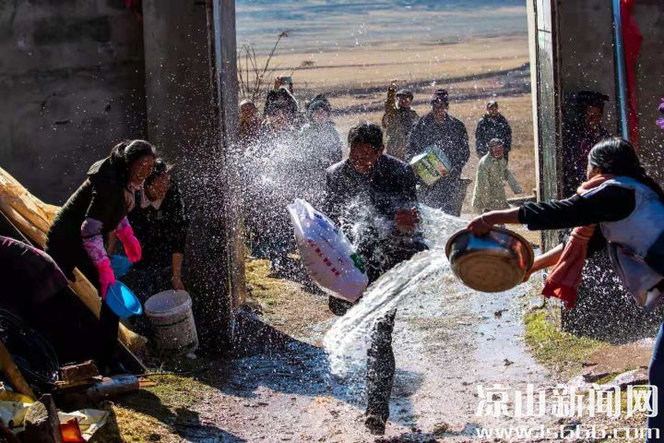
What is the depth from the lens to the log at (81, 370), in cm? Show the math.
Opposite edges: (60, 377), (98, 370)
True size across the view ≈ 23.9 cm
Size in pixels = √((98 − 60)² + (377 − 370)²) = 39 px
Focal length ≈ 1020 px
Distance from the camera = focal length × true size ÷ size in pixels = 1020 × 23.9 ÷ 39 = 625.1 cm
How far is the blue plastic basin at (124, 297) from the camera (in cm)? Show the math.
Opposite edges: (115, 281), (141, 314)
True size across the view ≈ 28.2 cm
Size in pixels = √((141 − 115)² + (314 − 281)²) = 42 px
Distance from the camera = focal length × true size ÷ size in pixels = 1020 × 28.2 ÷ 42 = 684.9 cm
